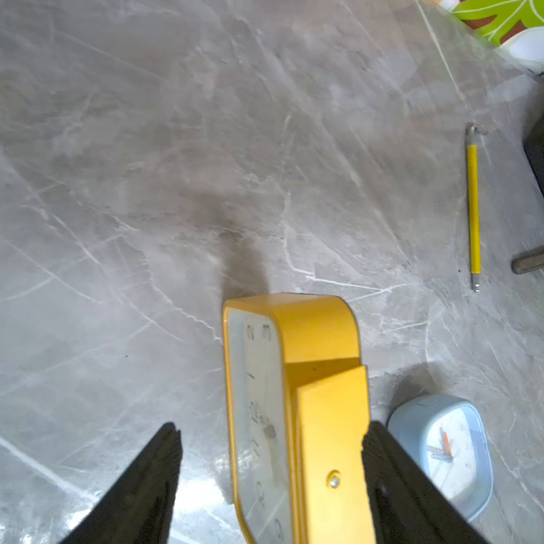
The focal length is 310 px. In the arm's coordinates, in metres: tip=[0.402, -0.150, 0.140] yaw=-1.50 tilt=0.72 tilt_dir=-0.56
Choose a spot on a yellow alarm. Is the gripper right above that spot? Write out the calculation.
Yellow alarm: at (298, 399)
Spot straight below the gripper: (185, 366)
Offset right in the picture ≈ 0.025 m
Offset up in the picture ≈ 0.002 m
Picture right, in the arm's axes = (cos(yaw), sin(yaw)) = (cos(-1.50), sin(-1.50)) = (0.071, -0.997)
Picture up, in the arm's axes = (-sin(yaw), cos(yaw)) = (0.997, 0.071)
Move = offset right × picture right + offset up × picture up = 0.025 × (0.071, -0.997) + 0.002 × (0.997, 0.071) = (0.004, -0.025) m
Target = tip + move = (0.402, -0.150) + (0.004, -0.025) = (0.406, -0.175) m
Distance to move = √(0.004² + (-0.025)²) = 0.025 m
Lined up (within 0.02 m)? 0.025 ≥ 0.02, so no
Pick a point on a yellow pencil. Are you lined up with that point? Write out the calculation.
Yellow pencil: at (470, 129)
Spot straight below the gripper: (185, 366)
Offset right in the picture ≈ 0.323 m
Offset up in the picture ≈ 0.230 m
Picture right, in the arm's axes = (cos(yaw), sin(yaw)) = (cos(-1.50), sin(-1.50)) = (0.071, -0.997)
Picture up, in the arm's axes = (-sin(yaw), cos(yaw)) = (0.997, 0.071)
Move = offset right × picture right + offset up × picture up = 0.323 × (0.071, -0.997) + 0.230 × (0.997, 0.071) = (0.252, -0.306) m
Target = tip + move = (0.402, -0.150) + (0.252, -0.306) = (0.654, -0.456) m
Distance to move = √(0.252² + (-0.306)²) = 0.396 m
Lined up (within 0.02 m)? 0.396 ≥ 0.02, so no
